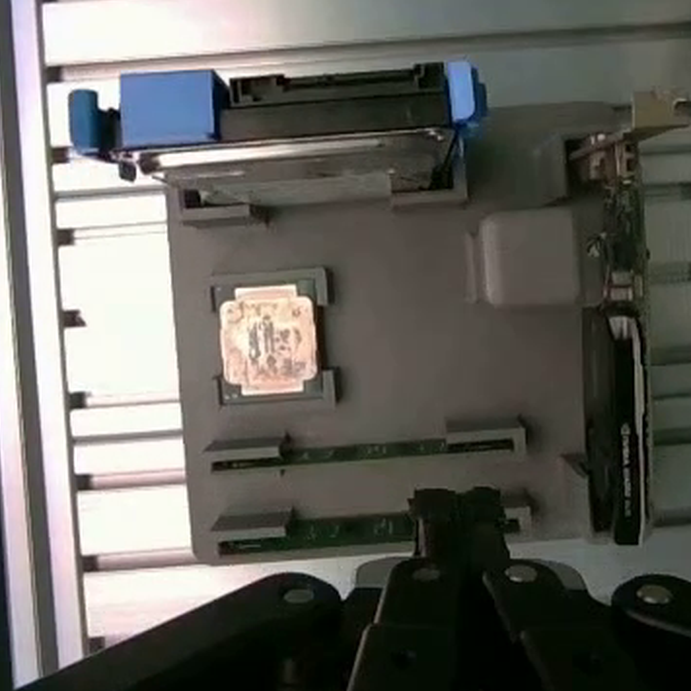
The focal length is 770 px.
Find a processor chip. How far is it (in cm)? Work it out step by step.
Position in the image: (267, 320)
Endpoints: (265, 287), (271, 394)
Span in pixels = sqrt((271 - 265)^2 + (394 - 287)^2) = 107 px
Physical span ≈ 4.9 cm
Depth = focal length * physical span / span in pixels = 770 * 4.9 / 107 = 35.3 cm
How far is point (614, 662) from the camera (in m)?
0.081
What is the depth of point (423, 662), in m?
0.082
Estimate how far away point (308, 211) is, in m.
0.363
